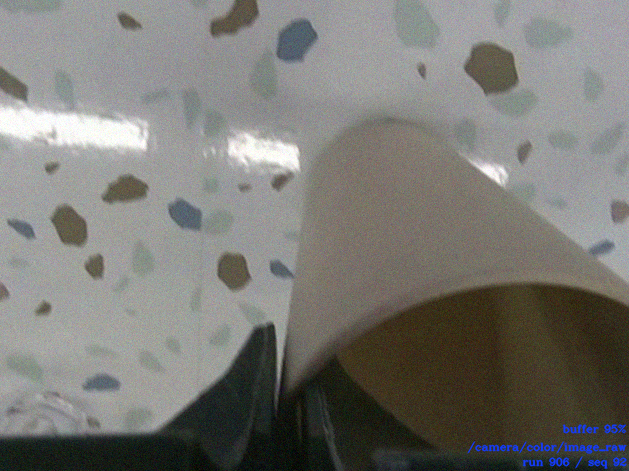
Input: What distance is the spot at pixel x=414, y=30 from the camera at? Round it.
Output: Maybe 8 inches.
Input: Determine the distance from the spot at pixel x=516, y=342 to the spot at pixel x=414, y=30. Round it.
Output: Best guess: 4 inches.
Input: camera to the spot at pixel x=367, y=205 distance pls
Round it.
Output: Its depth is about 6 inches.
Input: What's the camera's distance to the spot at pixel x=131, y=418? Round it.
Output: About 11 inches.
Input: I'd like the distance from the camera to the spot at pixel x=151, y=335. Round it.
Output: Around 10 inches.
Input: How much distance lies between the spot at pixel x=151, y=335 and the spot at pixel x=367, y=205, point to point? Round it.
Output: They're about 6 inches apart.
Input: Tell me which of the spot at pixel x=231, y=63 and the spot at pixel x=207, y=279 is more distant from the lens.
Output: Probably the spot at pixel x=207, y=279.
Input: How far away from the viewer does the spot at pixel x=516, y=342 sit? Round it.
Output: 6 inches from the camera.
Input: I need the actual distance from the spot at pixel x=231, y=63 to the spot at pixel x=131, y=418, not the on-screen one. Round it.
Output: I get 7 inches.
